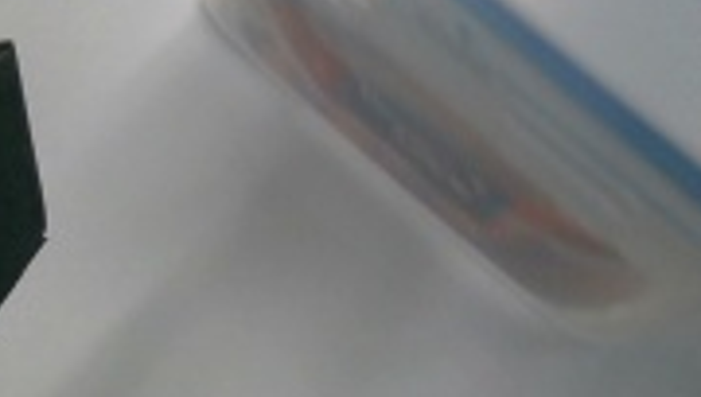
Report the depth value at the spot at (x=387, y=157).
Approx. 16.9 centimetres

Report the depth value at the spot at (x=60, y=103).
Approx. 16.1 centimetres

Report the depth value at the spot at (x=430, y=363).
Approx. 15.8 centimetres

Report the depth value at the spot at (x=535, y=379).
Approx. 16.1 centimetres

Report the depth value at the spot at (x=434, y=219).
Approx. 16.8 centimetres

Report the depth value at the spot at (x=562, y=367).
Approx. 16.3 centimetres

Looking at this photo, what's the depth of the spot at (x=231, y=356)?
Approx. 15.2 centimetres

